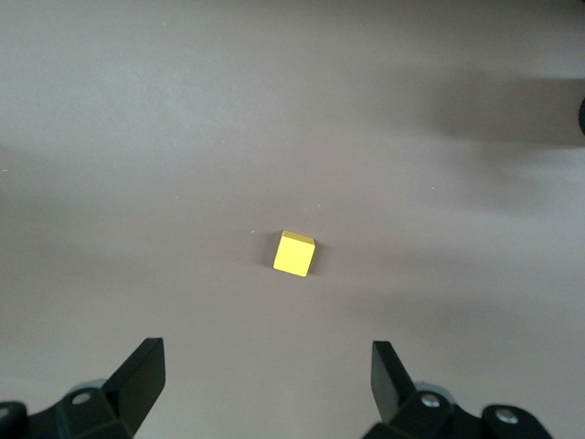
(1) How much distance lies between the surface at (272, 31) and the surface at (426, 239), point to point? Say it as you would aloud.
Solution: three hundred eighty-five millimetres
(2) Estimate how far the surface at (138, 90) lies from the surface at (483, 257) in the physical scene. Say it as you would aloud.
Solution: five hundred eighty-nine millimetres
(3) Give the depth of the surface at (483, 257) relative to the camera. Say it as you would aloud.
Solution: five hundred fifty millimetres
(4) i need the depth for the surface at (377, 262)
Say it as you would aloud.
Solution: five hundred fifty-eight millimetres
